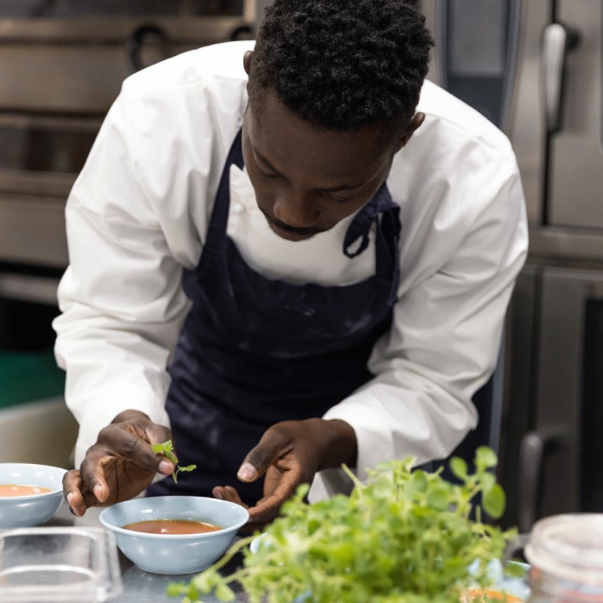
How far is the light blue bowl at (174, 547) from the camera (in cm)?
110.4
